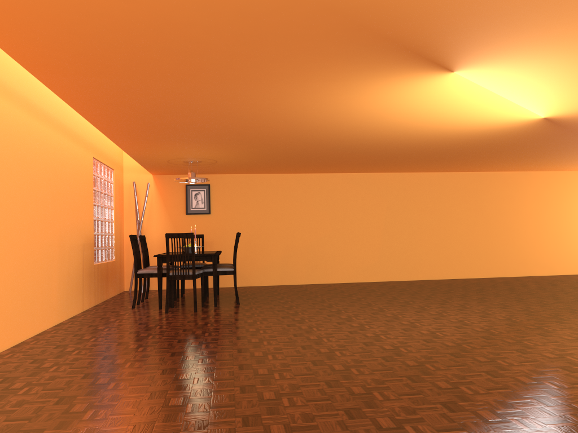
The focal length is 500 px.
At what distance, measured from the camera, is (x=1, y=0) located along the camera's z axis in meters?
2.02

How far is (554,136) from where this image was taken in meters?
5.24

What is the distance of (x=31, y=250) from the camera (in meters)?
3.94

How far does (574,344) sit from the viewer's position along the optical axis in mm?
3196

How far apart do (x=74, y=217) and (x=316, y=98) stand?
2915 millimetres

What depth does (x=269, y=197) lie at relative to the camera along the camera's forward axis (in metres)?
7.69

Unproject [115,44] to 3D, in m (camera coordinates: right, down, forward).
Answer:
(-0.87, -0.86, 2.51)

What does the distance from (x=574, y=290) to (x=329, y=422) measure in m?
5.31

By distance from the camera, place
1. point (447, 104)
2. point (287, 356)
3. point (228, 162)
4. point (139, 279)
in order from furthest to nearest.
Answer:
1. point (228, 162)
2. point (139, 279)
3. point (447, 104)
4. point (287, 356)

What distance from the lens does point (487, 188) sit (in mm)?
8116

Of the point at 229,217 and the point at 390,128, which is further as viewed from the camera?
the point at 229,217

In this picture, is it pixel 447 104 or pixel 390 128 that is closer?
pixel 447 104

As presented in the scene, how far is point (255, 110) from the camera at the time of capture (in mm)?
3875

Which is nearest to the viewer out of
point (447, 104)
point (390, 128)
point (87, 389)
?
point (87, 389)

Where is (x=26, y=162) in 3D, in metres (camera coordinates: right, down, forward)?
(-2.03, -0.42, 3.88)

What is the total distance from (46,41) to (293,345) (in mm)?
2298

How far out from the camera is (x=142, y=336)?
3.80m

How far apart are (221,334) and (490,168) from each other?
5601 millimetres

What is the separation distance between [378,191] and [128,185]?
12.5 ft

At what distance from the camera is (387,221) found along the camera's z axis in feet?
25.9

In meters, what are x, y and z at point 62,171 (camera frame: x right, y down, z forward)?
(-2.13, -0.42, 4.72)

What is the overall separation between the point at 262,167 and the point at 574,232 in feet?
17.4

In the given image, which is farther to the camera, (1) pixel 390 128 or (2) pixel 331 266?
(2) pixel 331 266
